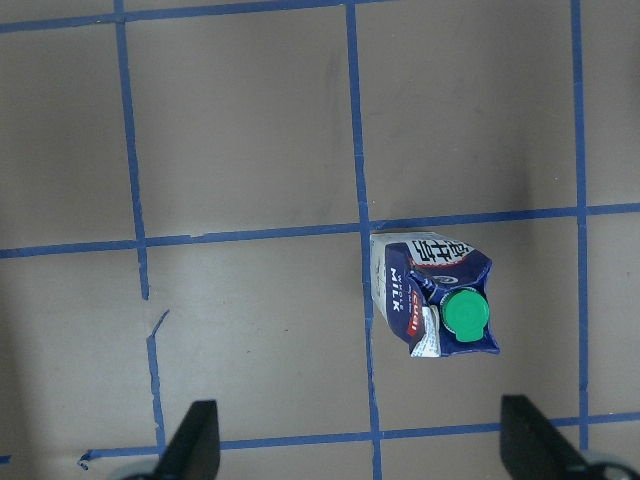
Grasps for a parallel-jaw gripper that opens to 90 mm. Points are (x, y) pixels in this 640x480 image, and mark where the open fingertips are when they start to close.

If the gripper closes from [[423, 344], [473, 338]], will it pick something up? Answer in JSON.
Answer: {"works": false, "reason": "too_narrow"}

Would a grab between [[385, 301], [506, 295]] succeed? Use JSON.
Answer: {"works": true}

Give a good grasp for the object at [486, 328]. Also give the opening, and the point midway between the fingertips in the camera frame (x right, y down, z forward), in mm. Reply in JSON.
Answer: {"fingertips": [[392, 337], [499, 279]], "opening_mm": 89, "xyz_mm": [88, 53, 341]}

